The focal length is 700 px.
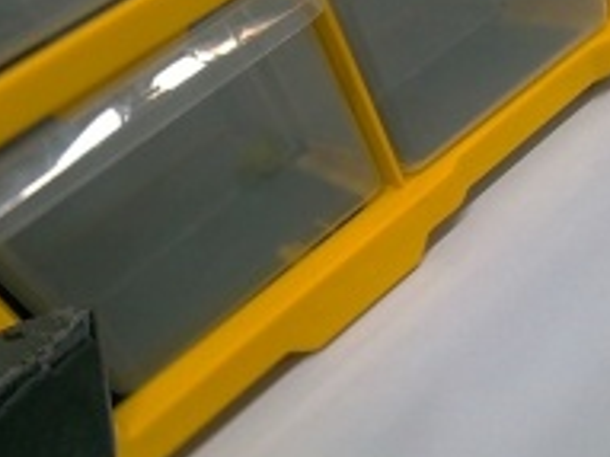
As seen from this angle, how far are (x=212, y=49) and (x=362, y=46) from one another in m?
0.053

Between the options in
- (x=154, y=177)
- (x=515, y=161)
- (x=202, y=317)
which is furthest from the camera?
(x=515, y=161)

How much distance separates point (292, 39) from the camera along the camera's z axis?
0.694 ft

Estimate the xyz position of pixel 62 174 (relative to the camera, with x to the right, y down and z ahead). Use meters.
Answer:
(-0.059, -0.013, 0.181)

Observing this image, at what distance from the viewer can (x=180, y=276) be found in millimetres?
215

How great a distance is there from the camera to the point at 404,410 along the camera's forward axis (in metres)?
0.201

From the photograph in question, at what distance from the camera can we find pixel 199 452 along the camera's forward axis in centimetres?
22.5

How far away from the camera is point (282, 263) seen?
233 mm

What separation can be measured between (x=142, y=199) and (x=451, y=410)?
10.6 cm

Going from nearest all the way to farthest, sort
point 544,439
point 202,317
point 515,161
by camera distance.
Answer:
point 544,439
point 202,317
point 515,161

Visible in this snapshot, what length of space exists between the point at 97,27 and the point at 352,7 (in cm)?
7.6

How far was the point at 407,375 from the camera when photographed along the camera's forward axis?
0.694ft

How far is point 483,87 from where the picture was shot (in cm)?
25.2

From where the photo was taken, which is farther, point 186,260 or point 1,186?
point 186,260

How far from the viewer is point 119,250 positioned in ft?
0.661

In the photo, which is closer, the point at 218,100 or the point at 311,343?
the point at 218,100

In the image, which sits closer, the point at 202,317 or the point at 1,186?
the point at 1,186

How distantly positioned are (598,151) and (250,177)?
134 mm

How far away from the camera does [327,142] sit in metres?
0.229

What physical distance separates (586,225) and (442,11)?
0.284ft

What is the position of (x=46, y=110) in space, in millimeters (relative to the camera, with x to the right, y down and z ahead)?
(-62, -28, 178)

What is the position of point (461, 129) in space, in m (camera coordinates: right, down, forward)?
(0.057, -0.036, 0.251)
